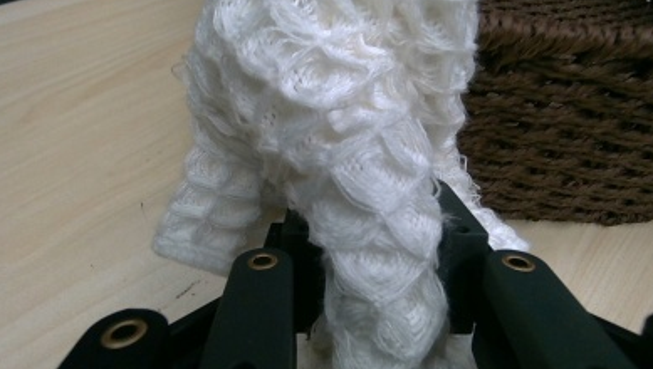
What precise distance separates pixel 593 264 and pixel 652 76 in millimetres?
124

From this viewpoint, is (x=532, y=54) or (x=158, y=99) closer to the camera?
(x=532, y=54)

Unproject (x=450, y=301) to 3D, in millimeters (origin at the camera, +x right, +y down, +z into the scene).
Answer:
(27, 25, 78)

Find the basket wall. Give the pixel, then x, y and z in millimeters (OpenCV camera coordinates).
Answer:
(585, 129), at (100, -21, 136)

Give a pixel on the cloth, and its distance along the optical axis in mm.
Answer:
(333, 104), 65 mm

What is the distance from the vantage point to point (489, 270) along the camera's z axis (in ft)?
0.225

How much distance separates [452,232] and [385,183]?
1.9 centimetres

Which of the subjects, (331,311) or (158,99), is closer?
(331,311)

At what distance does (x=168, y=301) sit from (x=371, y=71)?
0.485ft

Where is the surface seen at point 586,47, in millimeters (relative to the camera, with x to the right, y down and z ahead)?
(76, -40, 103)

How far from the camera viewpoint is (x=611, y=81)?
116mm

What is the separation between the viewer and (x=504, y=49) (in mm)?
104

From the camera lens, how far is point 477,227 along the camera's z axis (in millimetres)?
77

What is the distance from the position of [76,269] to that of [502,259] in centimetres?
18.2

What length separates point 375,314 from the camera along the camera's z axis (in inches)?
2.74

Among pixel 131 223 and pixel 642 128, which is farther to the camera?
pixel 131 223

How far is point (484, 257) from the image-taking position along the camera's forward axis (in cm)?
7.6

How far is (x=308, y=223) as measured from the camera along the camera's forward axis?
0.253ft

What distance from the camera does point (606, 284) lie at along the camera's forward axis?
0.194 meters
